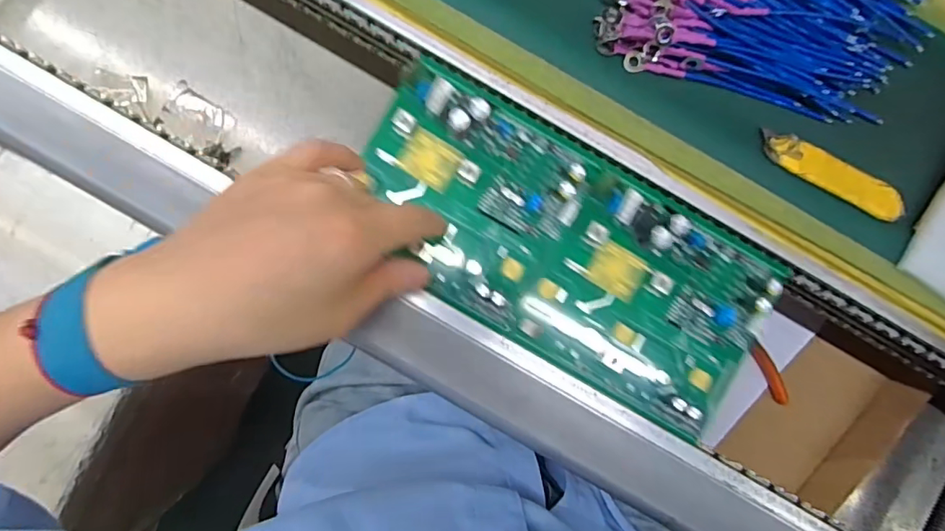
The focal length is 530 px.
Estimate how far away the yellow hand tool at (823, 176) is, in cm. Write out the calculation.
Edges: (761, 137), (904, 213)
Physical size parallel to the image plane ≈ 9.6 cm
Size in the image = sqrt((904 - 761)^2 + (213 - 137)^2) = 162 px
Distance from the camera = focal length * physical size / size in the image = 530 * 9.6 / 162 = 31.4 cm
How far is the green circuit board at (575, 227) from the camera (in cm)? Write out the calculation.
Edges: (368, 140), (744, 357)
Physical size parallel to the image plane ≈ 25.8 cm
Size in the image = sqrt((744 - 368)^2 + (357 - 140)^2) = 434 px
Distance from the camera = focal length * physical size / size in the image = 530 * 25.8 / 434 = 31.5 cm
